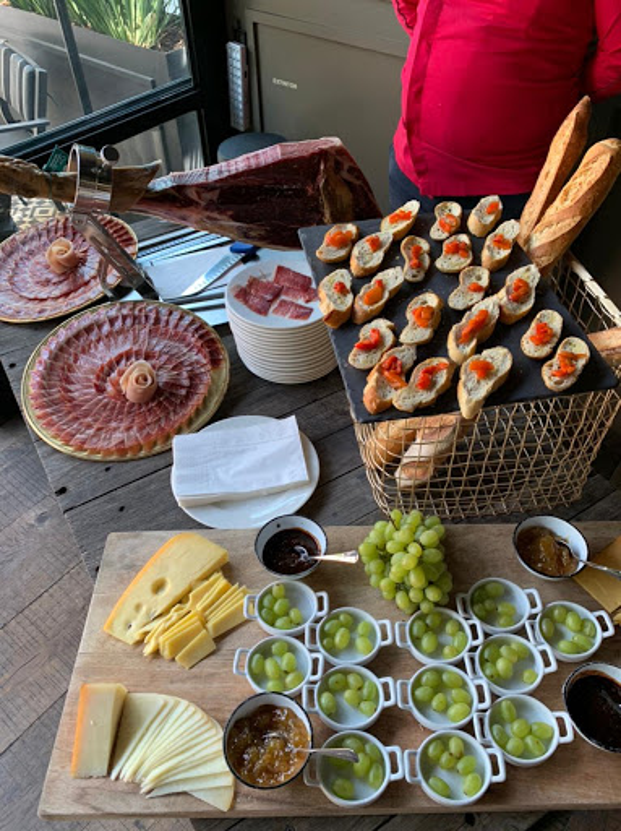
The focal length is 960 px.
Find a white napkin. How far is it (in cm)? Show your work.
Location: (237, 463)
Endpoints: (172, 474), (302, 450)
Size in pixels = √((302 - 172)² + (474 - 450)²) = 132 px
Physical size ≈ 17.9 cm
Depth = focal length × physical size / size in pixels = 960 × 17.9 / 132 = 130.2 cm
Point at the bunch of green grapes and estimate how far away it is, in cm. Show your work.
Location: (407, 562)
Endpoints: (391, 512), (428, 612)
Size in pixels = √((428 - 391)² + (612 - 512)²) = 107 px
Physical size ≈ 12.7 cm
Depth = focal length × physical size / size in pixels = 960 × 12.7 / 107 = 113.9 cm
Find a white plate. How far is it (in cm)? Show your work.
Location: (256, 503)
Endpoints: (201, 523), (315, 453)
Size in pixels = √((315 - 201)² + (523 - 453)²) = 134 px
Physical size ≈ 17.7 cm
Depth = focal length × physical size / size in pixels = 960 × 17.7 / 134 = 126.8 cm
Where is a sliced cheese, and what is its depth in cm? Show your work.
Location: (164, 583)
Endpoints: (109, 633), (209, 541)
Size in pixels = √((209 - 109)² + (633 - 541)²) = 136 px
Physical size ≈ 16.9 cm
Depth = focal length × physical size / size in pixels = 960 × 16.9 / 136 = 119.3 cm
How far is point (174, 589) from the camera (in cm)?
117.6
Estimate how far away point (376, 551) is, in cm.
116.6
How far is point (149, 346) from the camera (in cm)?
149.0
